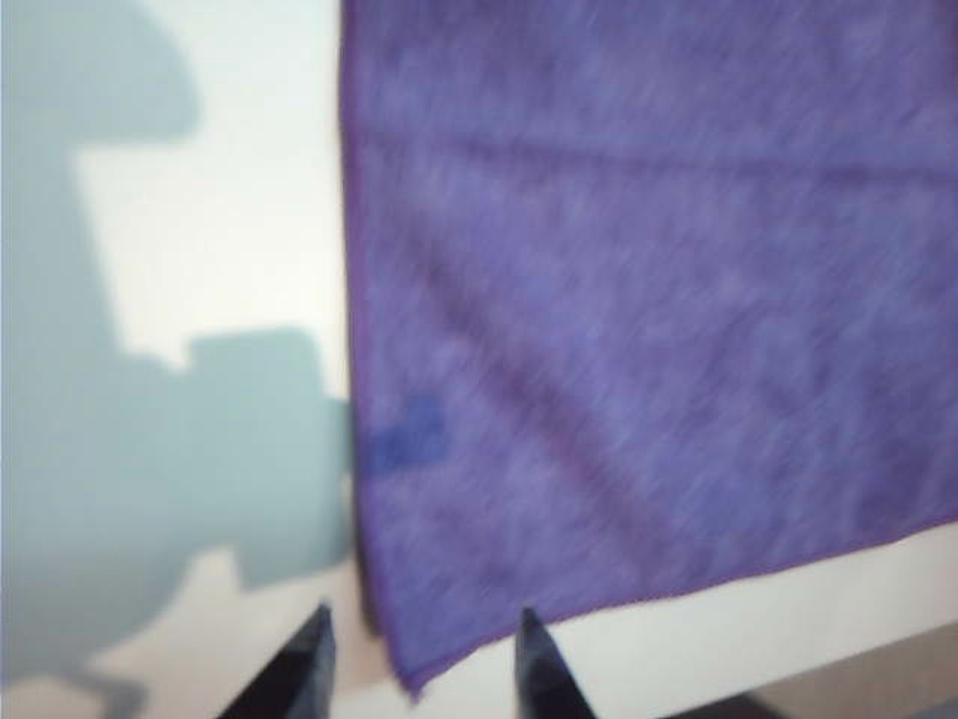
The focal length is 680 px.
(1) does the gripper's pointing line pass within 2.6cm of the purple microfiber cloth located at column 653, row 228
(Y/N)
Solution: N.
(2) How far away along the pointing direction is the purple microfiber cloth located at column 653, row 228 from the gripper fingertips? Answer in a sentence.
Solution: Only counting the approach direction, the purple microfiber cloth located at column 653, row 228 is forward of the fingertip plane by 131mm.
